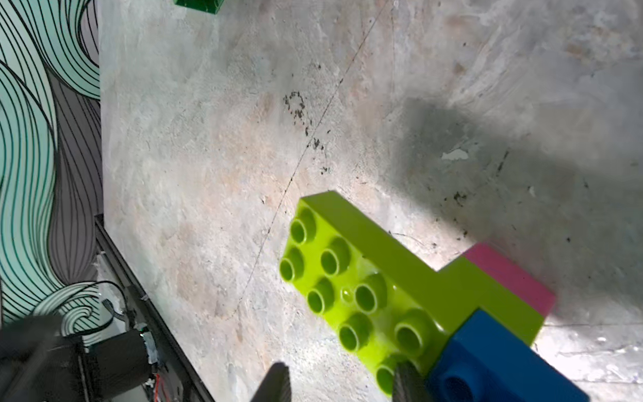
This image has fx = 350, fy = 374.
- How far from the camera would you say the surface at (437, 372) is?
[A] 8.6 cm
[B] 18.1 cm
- [A]
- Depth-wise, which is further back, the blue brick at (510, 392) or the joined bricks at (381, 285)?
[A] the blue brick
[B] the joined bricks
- [B]
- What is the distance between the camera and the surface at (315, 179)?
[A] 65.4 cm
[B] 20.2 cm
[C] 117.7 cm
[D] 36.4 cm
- [B]
